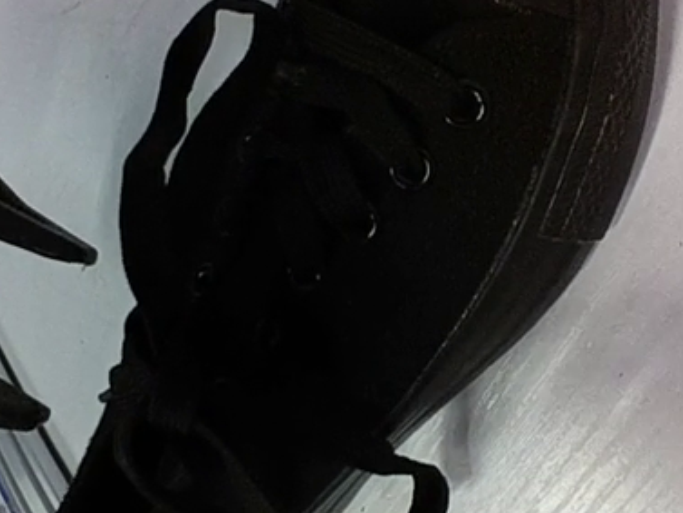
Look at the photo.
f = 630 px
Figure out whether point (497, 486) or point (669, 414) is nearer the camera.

point (669, 414)

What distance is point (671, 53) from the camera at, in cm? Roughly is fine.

12 cm

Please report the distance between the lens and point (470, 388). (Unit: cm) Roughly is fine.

16 cm

